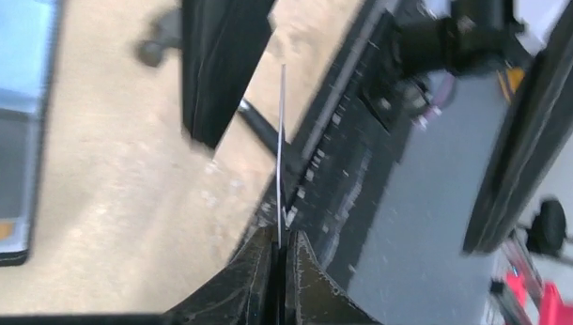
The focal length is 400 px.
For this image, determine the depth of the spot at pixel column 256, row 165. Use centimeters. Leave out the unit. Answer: 33.3
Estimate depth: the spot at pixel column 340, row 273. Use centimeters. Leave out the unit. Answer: 40.7
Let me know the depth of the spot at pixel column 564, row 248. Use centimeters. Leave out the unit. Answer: 206.8
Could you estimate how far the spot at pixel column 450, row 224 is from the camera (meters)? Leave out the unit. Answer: 0.605
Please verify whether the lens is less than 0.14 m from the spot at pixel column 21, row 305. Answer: no
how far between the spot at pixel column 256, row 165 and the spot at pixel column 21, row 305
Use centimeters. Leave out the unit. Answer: 18.1
